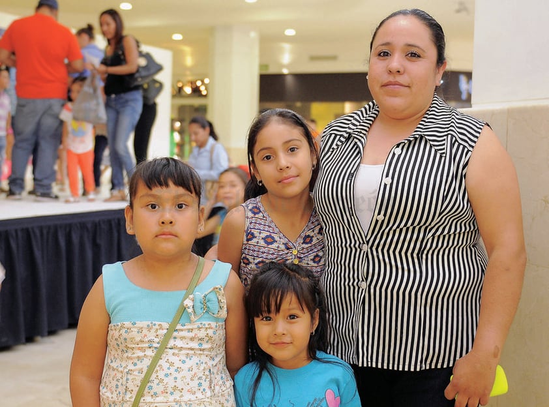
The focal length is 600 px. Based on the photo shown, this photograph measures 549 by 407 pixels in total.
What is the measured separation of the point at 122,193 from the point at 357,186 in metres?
4.05

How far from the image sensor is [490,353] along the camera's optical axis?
1293 millimetres

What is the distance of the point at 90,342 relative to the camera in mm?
1393

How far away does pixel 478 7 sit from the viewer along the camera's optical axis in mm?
2094

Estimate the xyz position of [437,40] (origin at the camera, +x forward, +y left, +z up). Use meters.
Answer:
(1.42, -0.39, 0.39)

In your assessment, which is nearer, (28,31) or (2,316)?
(2,316)

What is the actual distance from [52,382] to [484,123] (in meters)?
2.77

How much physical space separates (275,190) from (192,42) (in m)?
13.1

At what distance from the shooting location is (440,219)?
52.7 inches

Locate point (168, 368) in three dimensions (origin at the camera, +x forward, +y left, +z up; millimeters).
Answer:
(1362, 242, -378)

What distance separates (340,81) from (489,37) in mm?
13496

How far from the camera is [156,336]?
1.38 meters

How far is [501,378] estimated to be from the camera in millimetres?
1373

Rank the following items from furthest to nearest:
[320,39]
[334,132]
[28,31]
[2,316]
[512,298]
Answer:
[320,39], [28,31], [2,316], [334,132], [512,298]

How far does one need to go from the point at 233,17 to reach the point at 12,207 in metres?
8.30

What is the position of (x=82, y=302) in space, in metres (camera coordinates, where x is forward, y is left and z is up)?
(4.05, 1.31, -0.67)

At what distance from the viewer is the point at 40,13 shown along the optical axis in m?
4.74

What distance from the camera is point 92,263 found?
4184mm

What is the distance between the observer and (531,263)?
5.85 ft

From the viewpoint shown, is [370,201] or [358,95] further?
[358,95]

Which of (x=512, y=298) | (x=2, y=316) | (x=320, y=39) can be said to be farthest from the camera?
(x=320, y=39)

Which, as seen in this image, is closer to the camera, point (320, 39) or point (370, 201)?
point (370, 201)

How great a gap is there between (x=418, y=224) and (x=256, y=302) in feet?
1.44
